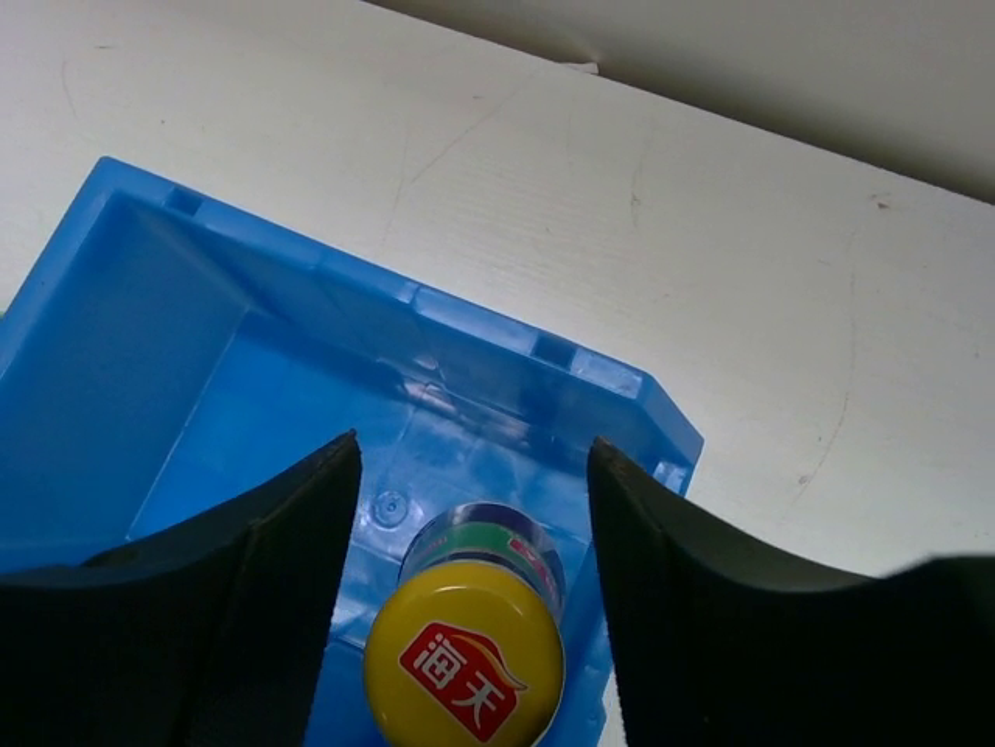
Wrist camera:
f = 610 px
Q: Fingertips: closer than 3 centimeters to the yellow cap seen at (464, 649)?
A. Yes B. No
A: B
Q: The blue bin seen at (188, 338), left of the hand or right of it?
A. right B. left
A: B
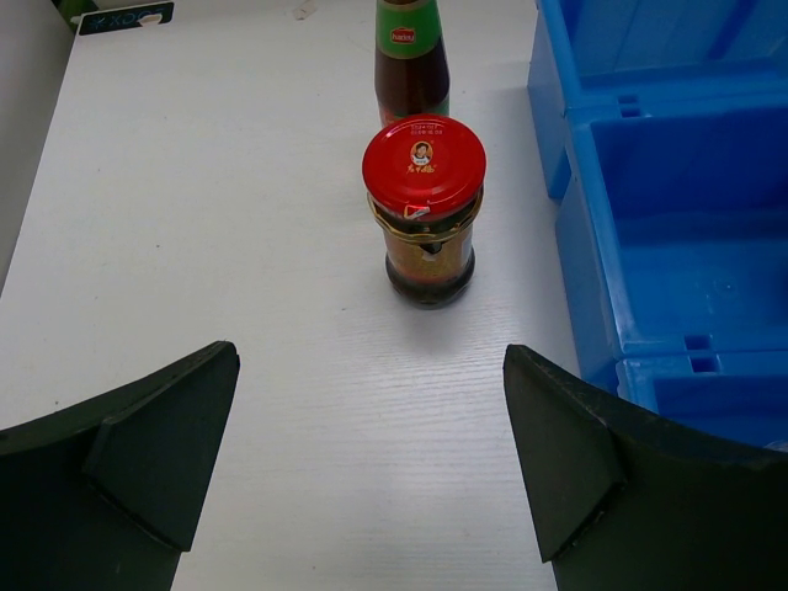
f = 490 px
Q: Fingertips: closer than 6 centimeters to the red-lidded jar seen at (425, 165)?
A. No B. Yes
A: A
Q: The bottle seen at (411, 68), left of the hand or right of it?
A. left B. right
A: B
